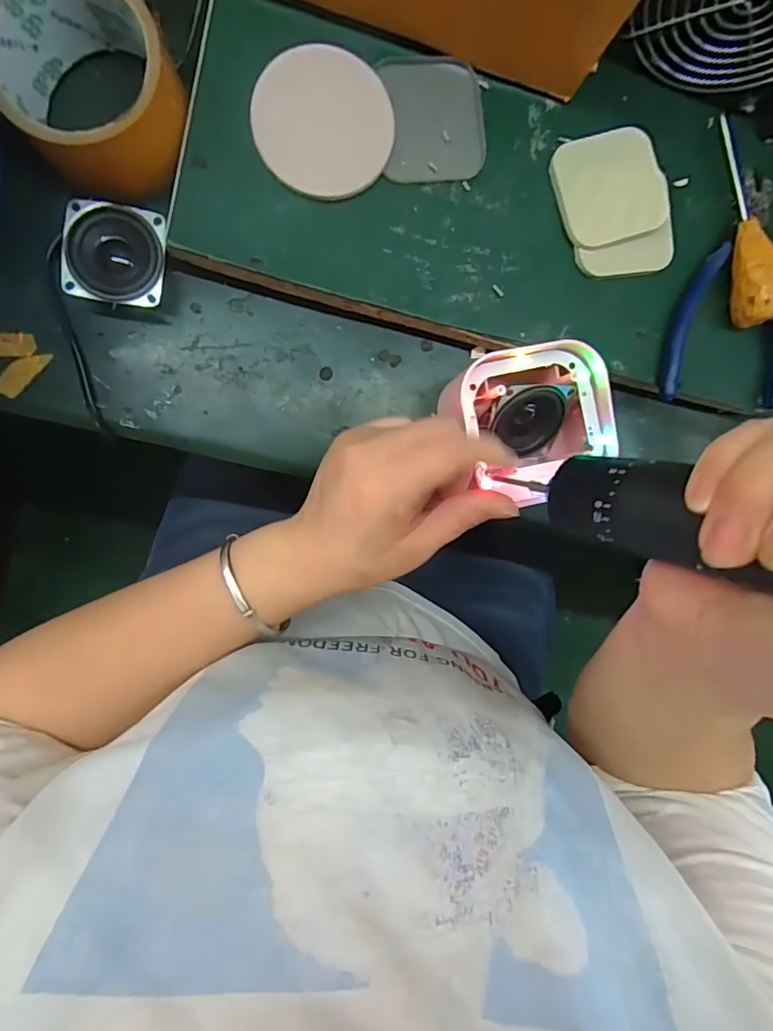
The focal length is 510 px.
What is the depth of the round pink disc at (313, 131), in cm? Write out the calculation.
Edge pixels: (321, 44), (321, 199)
Actual size ≈ 8.8 cm
Apparent size = 199 - 44 = 155 px
Depth = focal length · actual size / apparent size = 510 · 8.8 / 155 = 29.0 cm
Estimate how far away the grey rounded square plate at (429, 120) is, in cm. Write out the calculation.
Edge pixels: (428, 57), (428, 183)
Actual size ≈ 7.3 cm
Apparent size = 183 - 57 = 126 px
Depth = focal length · actual size / apparent size = 510 · 7.3 / 126 = 29.5 cm
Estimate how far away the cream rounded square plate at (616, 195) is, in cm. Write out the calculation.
Edge pixels: (557, 205), (663, 173)
Actual size ≈ 6.9 cm
Apparent size = √((663 - 557)² + (205 - 173)²) = 111 px
Depth = focal length · actual size / apparent size = 510 · 6.9 / 111 = 31.7 cm
